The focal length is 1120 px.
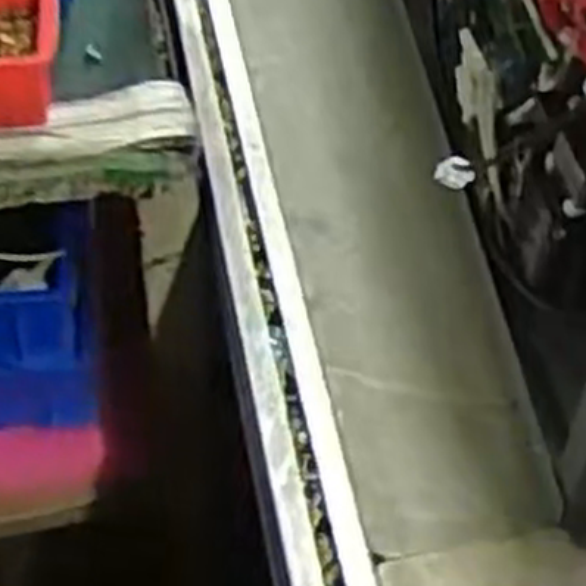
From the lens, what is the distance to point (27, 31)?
69.9cm

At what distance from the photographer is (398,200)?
2.265ft

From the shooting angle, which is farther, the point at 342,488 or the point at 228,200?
the point at 228,200

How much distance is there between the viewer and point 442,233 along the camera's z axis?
0.677 meters

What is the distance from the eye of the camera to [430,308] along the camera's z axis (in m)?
0.645

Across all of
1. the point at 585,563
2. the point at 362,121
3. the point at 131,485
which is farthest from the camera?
the point at 131,485

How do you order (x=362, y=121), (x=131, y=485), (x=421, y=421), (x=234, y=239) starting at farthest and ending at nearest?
(x=131, y=485)
(x=362, y=121)
(x=234, y=239)
(x=421, y=421)

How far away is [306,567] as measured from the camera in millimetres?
541

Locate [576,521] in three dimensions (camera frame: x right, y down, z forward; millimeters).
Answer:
(138, 111, 545)

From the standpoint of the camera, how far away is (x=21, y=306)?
0.837 meters

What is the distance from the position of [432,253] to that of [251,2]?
27.3 centimetres

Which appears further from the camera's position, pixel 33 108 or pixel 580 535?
pixel 33 108

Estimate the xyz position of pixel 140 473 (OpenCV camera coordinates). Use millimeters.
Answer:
(-129, 153, 1002)

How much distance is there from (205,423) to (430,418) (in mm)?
411

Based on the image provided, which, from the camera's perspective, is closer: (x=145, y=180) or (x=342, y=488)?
(x=342, y=488)

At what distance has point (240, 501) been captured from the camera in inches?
38.59

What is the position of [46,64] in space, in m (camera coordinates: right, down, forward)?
(-0.140, -0.131, 0.646)

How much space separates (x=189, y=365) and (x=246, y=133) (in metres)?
0.303

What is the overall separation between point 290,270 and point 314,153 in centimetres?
10.7

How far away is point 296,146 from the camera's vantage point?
0.721 m

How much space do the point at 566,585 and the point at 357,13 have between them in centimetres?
45.0

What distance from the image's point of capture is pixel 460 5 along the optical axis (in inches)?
28.55

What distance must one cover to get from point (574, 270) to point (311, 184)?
19.1cm
